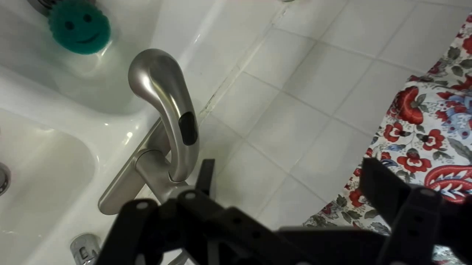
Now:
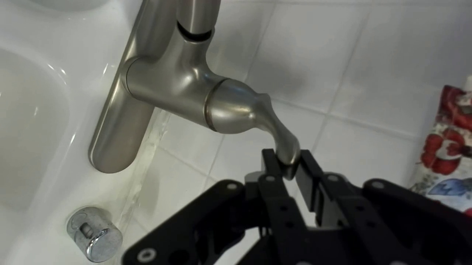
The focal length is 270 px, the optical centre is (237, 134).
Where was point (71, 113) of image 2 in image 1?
[96, 176]
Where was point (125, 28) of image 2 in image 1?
[143, 131]
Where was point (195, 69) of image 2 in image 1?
[174, 187]
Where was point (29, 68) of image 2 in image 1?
[79, 148]
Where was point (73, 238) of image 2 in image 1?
[73, 255]
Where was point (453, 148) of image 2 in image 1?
moved
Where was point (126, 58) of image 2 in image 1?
[139, 149]
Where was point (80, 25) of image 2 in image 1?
[117, 127]
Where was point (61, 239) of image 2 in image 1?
[64, 251]
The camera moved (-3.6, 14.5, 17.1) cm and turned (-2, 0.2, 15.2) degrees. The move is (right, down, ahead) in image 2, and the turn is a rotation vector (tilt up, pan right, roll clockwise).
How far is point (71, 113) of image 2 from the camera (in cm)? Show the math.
Match in image 1: (96, 176)
Lens distortion: small
Without the rotation = (96, 176) rotated by (2, -0.2, -15.2) degrees = (110, 202)
Parallax in y = 202 - 113 = 89 px
Pixels from centre = 202 - 134 = 68 px
Depth = (focal length · move down - pixels from centre · move ahead) / parallax = (270 · 14.5 - 68 · 17.1) / 89 = (3915 - 1162.8) / 89 = 2752.2 / 89 = 30.9 cm
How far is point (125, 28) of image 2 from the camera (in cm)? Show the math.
Match in image 1: (143, 131)
Lens distortion: small
Without the rotation = (143, 131) rotated by (2, -0.2, -15.2) degrees = (143, 147)
Parallax in y = 147 - 28 = 119 px
Pixels from centre = 147 - 134 = 13 px
Depth = (focal length · move down - pixels from centre · move ahead) / parallax = (270 · 14.5 - 13 · 17.1) / 119 = (3915 - 222.3) / 119 = 3692.7 / 119 = 31.0 cm
